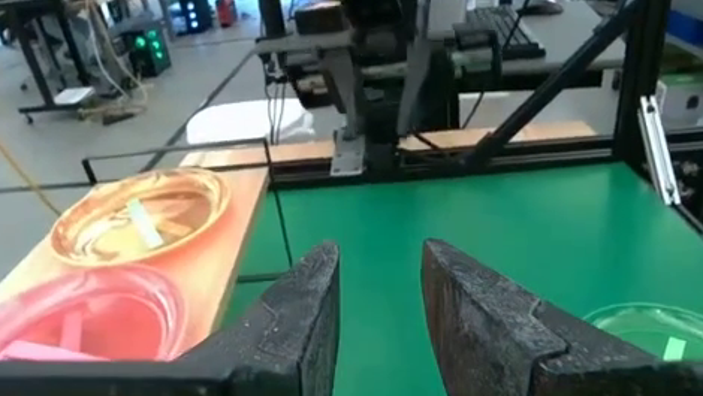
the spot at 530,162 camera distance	73.6 cm.
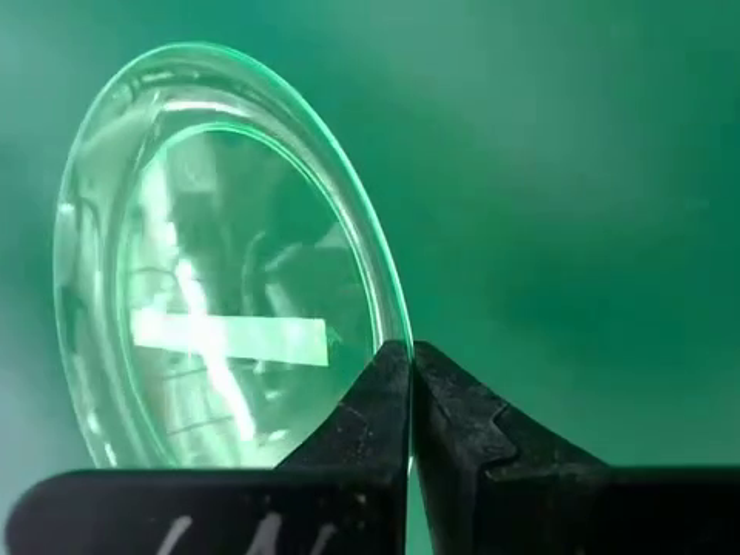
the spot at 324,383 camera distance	15.3 cm.
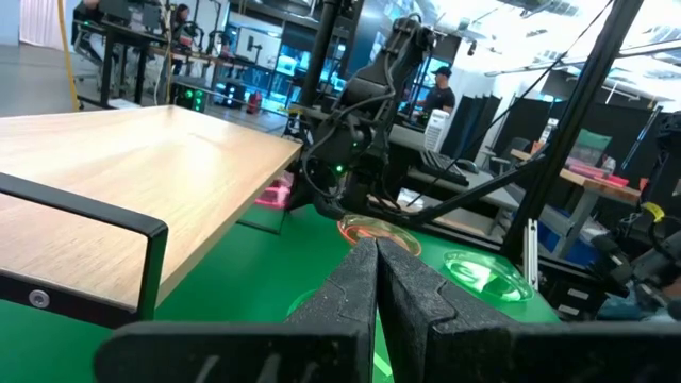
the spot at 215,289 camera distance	37.8 cm.
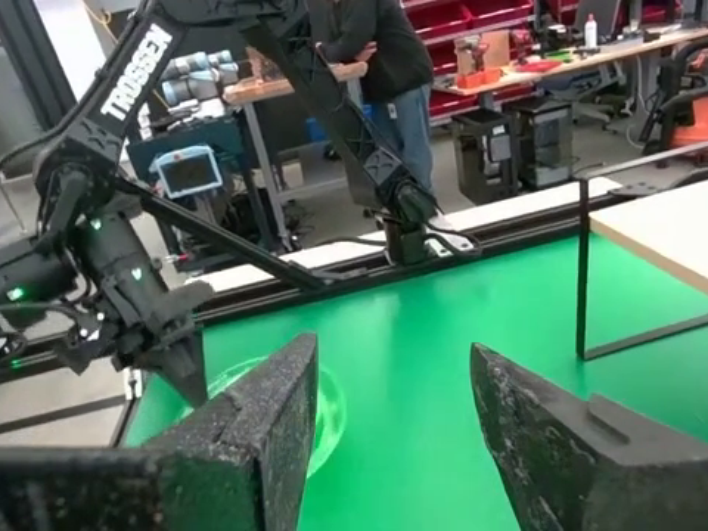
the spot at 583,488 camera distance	6.4 cm.
